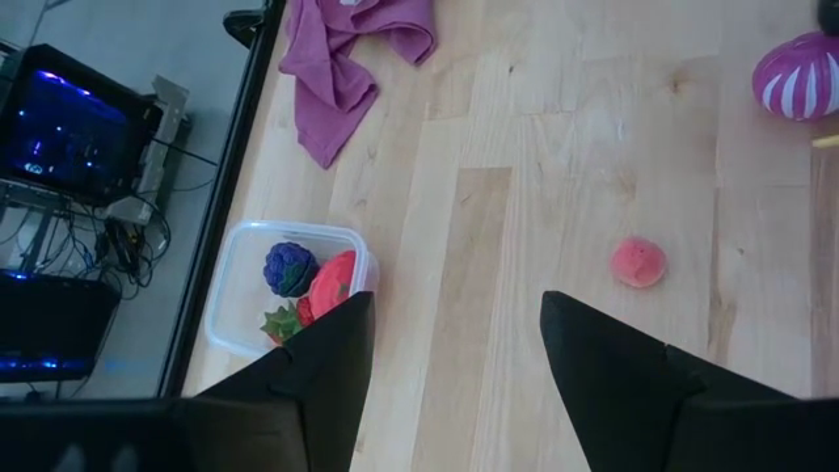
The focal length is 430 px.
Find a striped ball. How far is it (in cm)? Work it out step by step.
Location: (796, 72)
Opposite edges: (795, 39), (795, 119)
Size in pixels = 119 - 39 = 80 px
True size ≈ 4.4 cm
Distance = focal length × true size / size in pixels = 430 × 4.4 / 80 = 23.7 cm
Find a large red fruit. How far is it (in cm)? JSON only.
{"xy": [331, 283], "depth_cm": 34.7}
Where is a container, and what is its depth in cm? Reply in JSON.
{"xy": [240, 302], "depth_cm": 42.1}
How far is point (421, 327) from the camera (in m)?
0.352
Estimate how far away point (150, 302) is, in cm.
205.4
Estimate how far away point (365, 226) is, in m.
0.407
